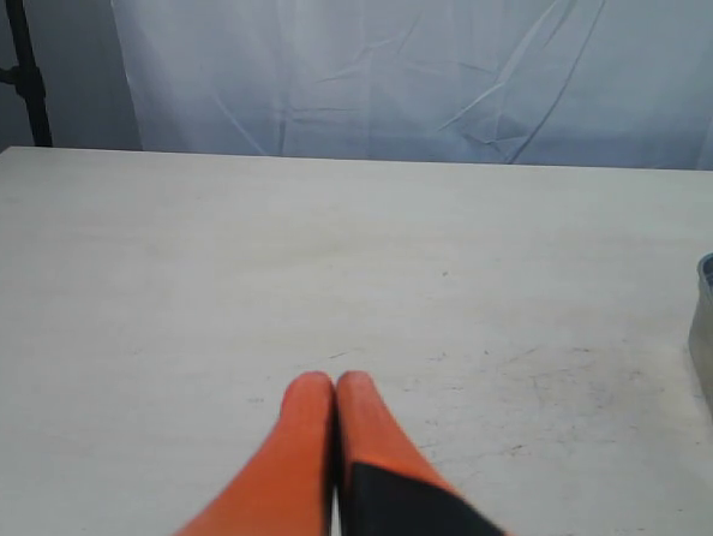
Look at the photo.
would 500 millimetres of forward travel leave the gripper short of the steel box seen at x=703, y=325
No

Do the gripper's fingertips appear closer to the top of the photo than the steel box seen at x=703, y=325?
No.

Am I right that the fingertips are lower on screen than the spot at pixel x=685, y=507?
No.

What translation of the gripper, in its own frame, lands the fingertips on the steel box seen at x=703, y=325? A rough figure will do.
The gripper should go 9 inches right, 4 inches down and 9 inches forward.

